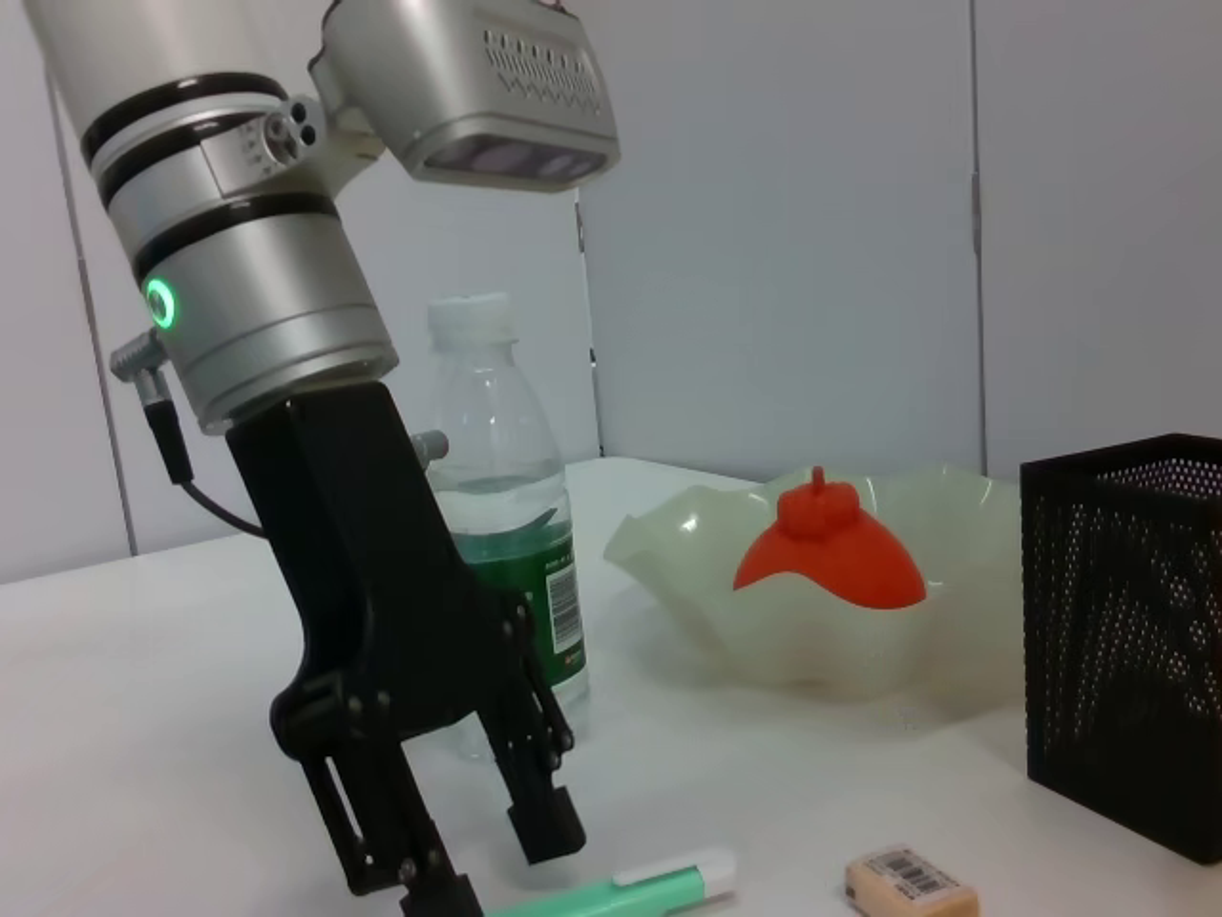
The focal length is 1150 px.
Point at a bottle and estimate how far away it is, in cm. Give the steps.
Location: (501, 518)
Endpoints: (440, 302), (578, 721)
Size in pixels = √((578 − 440)² + (721 − 302)²) = 441 px
Actual size ≈ 17.0 cm
Distance from the camera = focal length × actual size ÷ size in pixels = 1150 × 17.0 ÷ 441 = 44.3 cm
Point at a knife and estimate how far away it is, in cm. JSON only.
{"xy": [631, 889], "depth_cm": 33.9}
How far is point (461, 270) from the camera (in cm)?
96.3
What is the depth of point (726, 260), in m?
0.888
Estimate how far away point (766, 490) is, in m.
0.622
